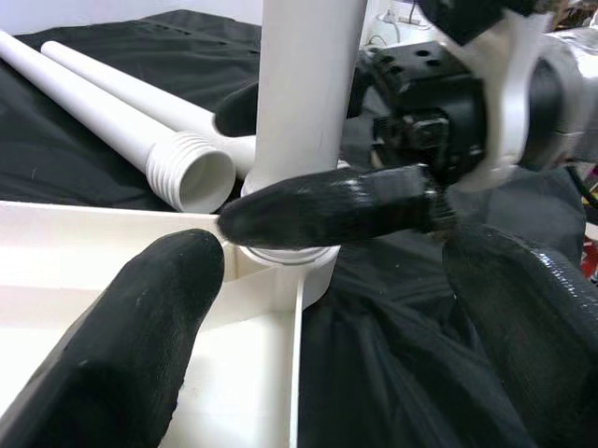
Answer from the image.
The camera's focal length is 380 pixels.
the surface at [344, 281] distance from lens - 0.202 m
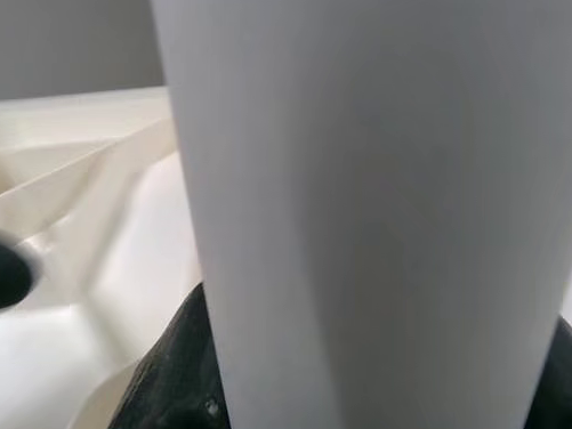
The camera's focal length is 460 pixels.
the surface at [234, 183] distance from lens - 0.054 m
